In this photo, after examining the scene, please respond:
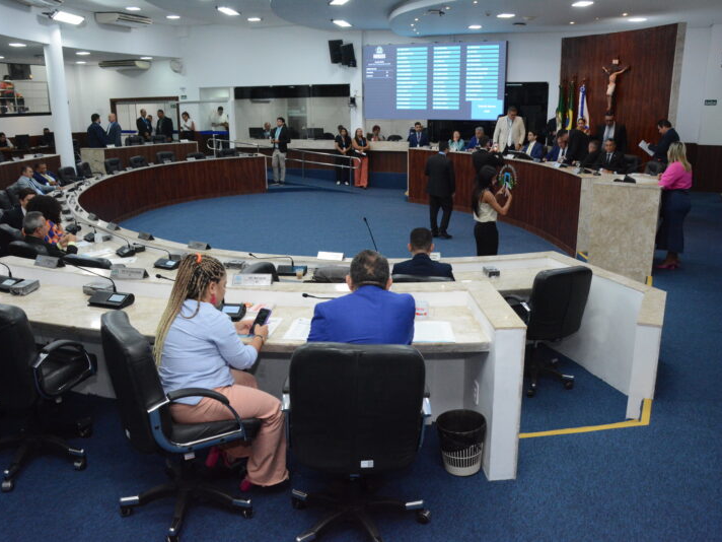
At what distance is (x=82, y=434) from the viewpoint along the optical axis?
3411 millimetres

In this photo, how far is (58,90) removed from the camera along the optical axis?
38.2ft

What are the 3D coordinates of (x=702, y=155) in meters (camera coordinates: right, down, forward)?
(6.64, -2.24, 12.42)

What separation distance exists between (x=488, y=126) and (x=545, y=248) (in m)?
5.87

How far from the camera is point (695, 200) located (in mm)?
11594

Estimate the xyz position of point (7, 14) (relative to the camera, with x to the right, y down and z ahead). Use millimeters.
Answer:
(-5818, -4215, 10305)

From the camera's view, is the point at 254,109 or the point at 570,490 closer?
the point at 570,490

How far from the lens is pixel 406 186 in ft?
47.3

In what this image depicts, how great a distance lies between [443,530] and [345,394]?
87 cm

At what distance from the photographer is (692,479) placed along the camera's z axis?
3.00m

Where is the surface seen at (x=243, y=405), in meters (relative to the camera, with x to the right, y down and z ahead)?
(-0.50, 0.57, 2.67)

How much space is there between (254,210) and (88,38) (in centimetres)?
623

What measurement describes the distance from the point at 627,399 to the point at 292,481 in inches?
82.9

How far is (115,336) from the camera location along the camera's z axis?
2.37 meters

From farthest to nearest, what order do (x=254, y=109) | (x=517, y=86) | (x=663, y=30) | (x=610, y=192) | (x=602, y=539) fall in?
(x=254, y=109) → (x=517, y=86) → (x=663, y=30) → (x=610, y=192) → (x=602, y=539)

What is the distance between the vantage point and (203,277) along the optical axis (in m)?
2.62

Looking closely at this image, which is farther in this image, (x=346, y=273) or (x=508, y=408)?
(x=346, y=273)

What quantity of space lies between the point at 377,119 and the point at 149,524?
42.3ft

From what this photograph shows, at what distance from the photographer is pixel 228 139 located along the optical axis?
16348mm

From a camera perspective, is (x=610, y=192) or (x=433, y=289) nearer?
(x=433, y=289)

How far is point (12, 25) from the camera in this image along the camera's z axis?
10.5 meters

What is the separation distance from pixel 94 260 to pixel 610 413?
3.34 m

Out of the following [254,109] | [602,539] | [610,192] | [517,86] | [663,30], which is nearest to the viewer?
[602,539]
